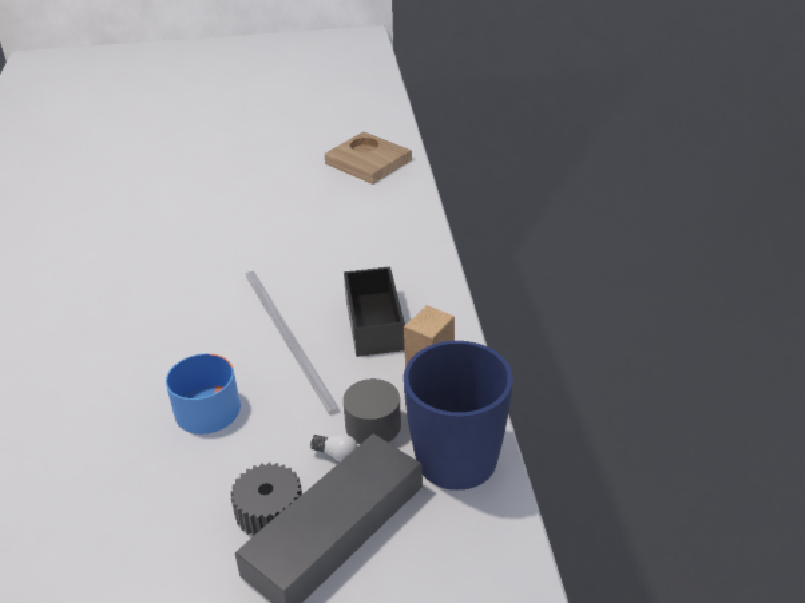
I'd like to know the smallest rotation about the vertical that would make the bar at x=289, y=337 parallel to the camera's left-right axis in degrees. 64 degrees
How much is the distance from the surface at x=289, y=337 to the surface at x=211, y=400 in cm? 11.3 cm
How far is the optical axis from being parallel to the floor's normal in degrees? 51 degrees
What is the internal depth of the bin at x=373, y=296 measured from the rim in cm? 2.7 cm
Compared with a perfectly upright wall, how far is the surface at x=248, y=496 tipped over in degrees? 90 degrees
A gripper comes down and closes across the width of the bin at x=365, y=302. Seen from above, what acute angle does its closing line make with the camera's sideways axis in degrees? 8 degrees
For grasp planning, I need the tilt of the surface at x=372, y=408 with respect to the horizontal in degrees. 0 degrees
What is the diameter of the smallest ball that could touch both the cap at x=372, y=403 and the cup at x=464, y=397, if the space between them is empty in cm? 1.6 cm
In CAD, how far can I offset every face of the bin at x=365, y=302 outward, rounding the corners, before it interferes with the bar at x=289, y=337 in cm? 3.7 cm
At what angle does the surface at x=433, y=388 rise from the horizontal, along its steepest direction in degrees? 85 degrees
